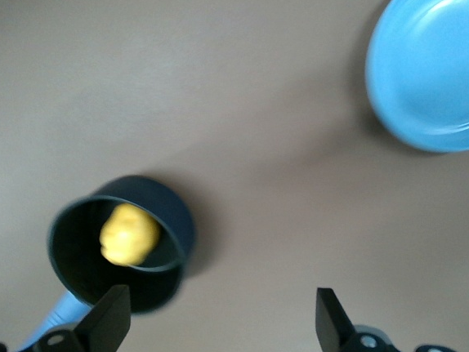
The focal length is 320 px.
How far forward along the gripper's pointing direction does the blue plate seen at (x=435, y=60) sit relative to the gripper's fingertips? 18.9 centimeters along the approach axis.
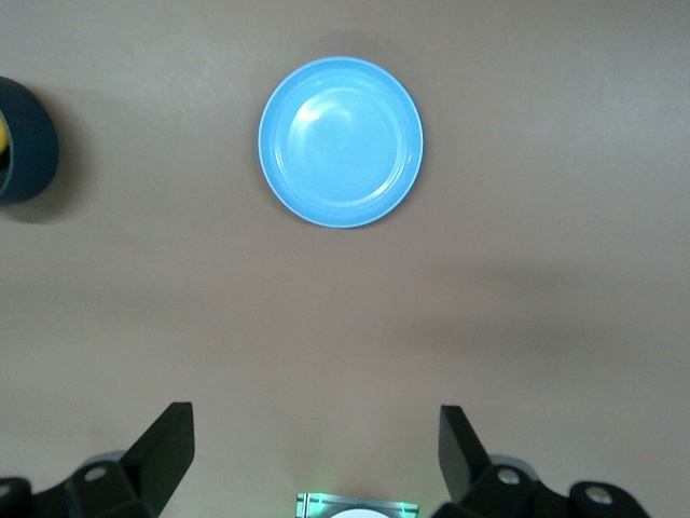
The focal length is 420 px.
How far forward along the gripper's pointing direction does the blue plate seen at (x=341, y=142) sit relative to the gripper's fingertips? 37.3 centimeters along the approach axis.
